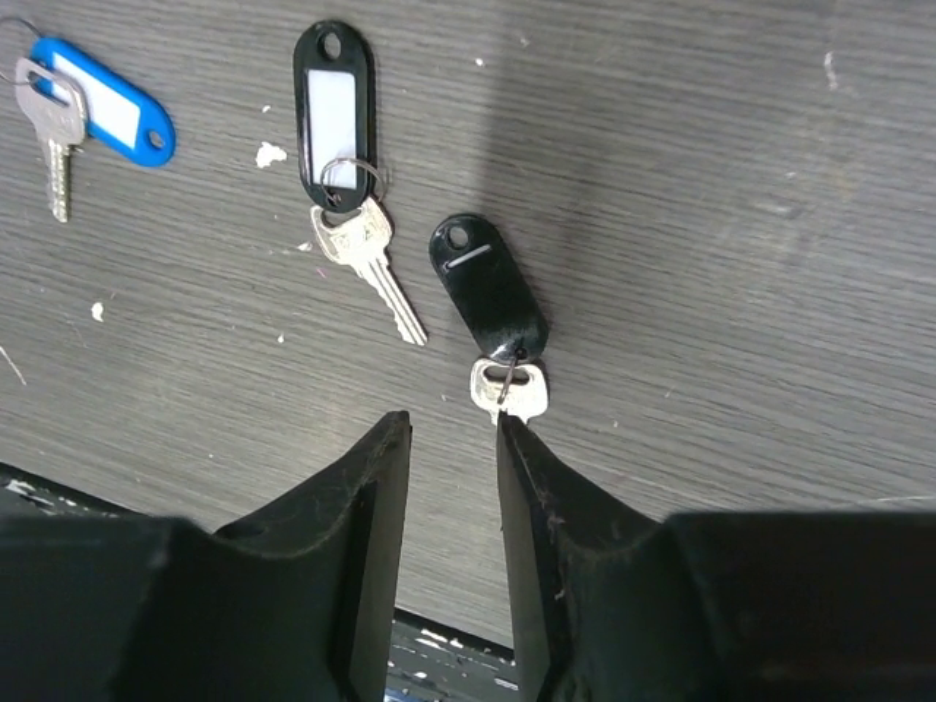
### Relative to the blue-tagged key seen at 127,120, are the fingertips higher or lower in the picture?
Lower

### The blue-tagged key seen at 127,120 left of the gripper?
Yes

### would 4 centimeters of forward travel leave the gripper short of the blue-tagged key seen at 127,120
Yes

